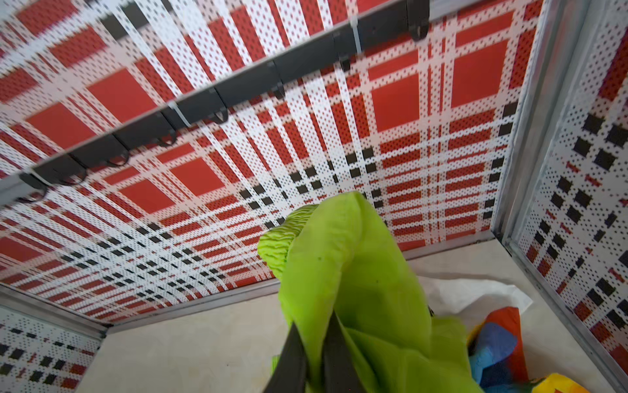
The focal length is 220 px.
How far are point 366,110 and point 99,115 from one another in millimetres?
394

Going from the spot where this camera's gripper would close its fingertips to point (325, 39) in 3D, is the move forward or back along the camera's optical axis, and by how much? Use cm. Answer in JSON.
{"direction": "forward", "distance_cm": 15.3}

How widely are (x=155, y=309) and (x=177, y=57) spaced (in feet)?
2.500

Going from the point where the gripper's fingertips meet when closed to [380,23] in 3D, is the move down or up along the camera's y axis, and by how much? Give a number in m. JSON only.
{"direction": "up", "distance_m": 0.224}

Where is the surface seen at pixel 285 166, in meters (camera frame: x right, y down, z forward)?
(-0.059, -0.044, 0.406)

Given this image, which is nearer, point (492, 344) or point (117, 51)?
point (117, 51)

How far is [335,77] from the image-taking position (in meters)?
0.308

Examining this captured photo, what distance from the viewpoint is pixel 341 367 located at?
61 millimetres

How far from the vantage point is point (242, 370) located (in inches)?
18.73

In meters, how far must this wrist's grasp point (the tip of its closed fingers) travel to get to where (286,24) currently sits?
0.296

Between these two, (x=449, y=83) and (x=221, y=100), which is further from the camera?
(x=449, y=83)

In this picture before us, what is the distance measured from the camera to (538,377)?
0.326m

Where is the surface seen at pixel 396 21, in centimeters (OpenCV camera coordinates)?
(8.6, -17.5, 24.1)

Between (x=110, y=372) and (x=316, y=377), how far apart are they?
86.1cm

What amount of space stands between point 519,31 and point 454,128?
0.132 m

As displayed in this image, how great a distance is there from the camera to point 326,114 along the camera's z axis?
1.127 feet

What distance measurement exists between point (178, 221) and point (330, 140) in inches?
14.61

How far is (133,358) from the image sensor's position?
0.590 meters

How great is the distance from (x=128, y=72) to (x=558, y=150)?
63.4 cm

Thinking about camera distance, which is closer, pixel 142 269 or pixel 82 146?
pixel 82 146

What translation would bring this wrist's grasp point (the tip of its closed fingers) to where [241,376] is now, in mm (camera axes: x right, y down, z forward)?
(-161, 318, 373)

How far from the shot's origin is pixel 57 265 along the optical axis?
533mm

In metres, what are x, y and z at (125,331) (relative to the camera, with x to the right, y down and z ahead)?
(-0.586, 0.397, 0.668)

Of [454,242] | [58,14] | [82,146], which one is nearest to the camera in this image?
[58,14]

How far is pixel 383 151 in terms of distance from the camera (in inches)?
15.52

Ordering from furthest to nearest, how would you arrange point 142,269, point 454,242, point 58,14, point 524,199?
1. point 142,269
2. point 454,242
3. point 524,199
4. point 58,14

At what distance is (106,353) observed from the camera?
0.635m
